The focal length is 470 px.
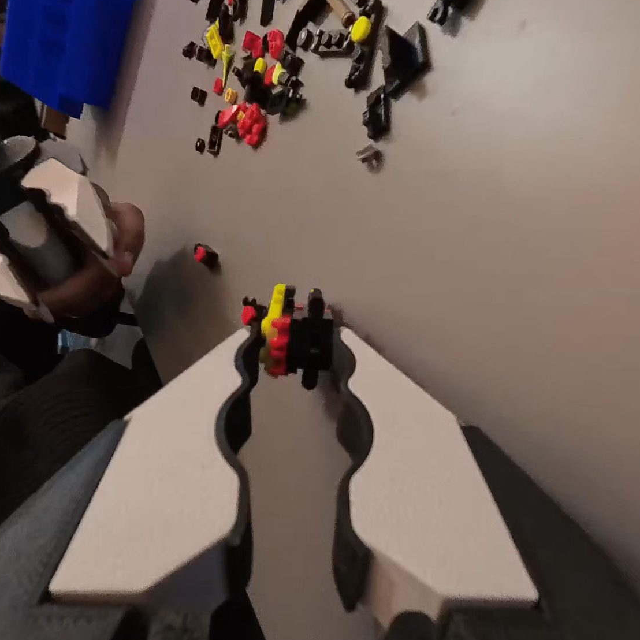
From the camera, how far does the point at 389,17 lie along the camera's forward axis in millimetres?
183

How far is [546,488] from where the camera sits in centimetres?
10.9

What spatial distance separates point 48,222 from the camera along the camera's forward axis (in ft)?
0.937

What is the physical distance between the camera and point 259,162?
0.246m

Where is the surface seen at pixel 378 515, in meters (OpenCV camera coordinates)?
(0.009, 0.032, 0.072)

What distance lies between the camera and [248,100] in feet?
0.832

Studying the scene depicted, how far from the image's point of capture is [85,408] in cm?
26.9

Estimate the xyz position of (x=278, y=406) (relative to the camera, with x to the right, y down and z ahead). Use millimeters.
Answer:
(-19, 39, 199)

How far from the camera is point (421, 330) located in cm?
14.6

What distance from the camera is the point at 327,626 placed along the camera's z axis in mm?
154

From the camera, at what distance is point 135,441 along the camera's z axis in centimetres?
8.5

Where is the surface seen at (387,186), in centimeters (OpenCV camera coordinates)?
(2.3, -4.4, 16.9)
